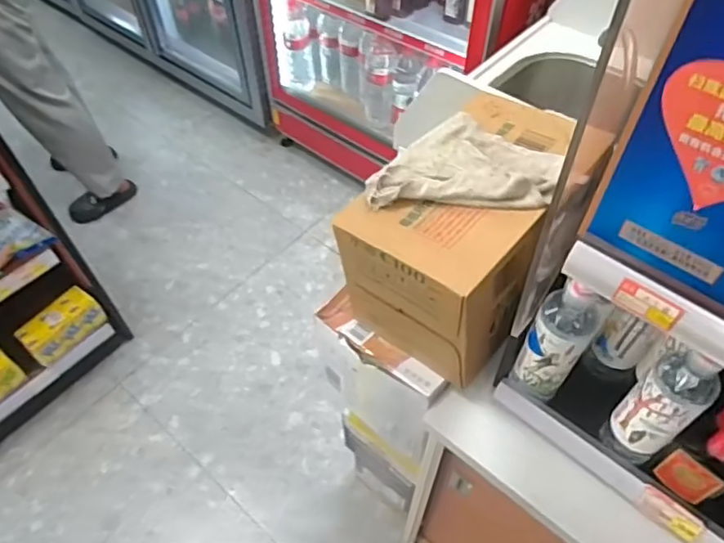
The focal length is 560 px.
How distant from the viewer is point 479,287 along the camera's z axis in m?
0.62

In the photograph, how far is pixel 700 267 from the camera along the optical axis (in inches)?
18.35

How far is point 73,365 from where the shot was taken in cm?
157.9

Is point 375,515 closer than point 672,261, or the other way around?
point 672,261

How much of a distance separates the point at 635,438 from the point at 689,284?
0.24 m

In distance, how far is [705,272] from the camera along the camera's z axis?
1.522 feet

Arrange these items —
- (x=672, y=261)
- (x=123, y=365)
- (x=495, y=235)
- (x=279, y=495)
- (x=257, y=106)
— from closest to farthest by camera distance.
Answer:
(x=672, y=261) → (x=495, y=235) → (x=279, y=495) → (x=123, y=365) → (x=257, y=106)

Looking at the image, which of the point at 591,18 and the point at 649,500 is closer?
the point at 649,500

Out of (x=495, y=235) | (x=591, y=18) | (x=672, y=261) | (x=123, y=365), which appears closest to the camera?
(x=672, y=261)

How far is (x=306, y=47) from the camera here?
2019 millimetres

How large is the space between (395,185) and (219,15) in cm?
209.3

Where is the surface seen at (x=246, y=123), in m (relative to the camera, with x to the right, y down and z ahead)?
(-0.500, -0.638, 2.433)

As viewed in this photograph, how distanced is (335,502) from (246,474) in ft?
0.85

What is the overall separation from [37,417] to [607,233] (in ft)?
5.21

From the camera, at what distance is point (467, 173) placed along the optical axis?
2.333 feet

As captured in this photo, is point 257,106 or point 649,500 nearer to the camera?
point 649,500

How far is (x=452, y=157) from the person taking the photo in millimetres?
734

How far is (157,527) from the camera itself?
1.42m

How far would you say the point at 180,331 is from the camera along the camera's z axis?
1.76 meters

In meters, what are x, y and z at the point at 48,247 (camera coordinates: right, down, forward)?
(-0.789, -0.061, 1.417)

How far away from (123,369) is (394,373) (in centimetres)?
119.8

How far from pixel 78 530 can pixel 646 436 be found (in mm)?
1348

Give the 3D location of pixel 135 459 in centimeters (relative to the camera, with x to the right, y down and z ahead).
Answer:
(-61.7, 51.3, 153.2)
